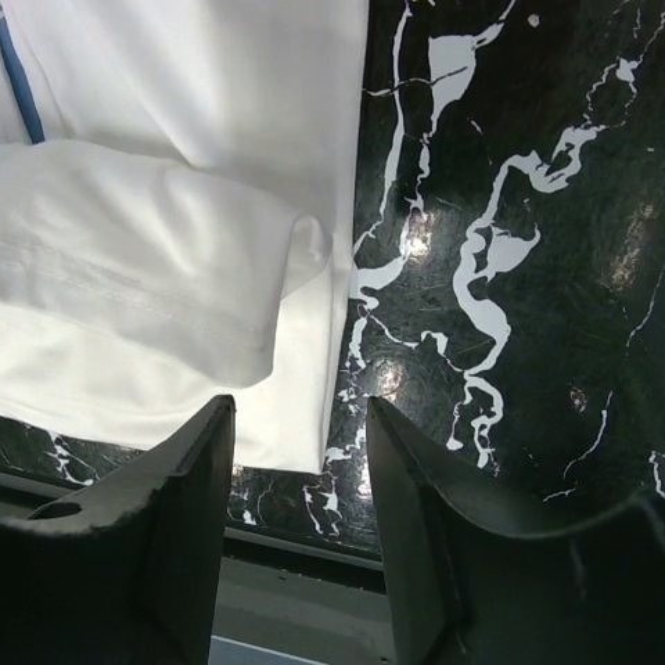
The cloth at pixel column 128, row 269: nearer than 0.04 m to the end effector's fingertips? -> no
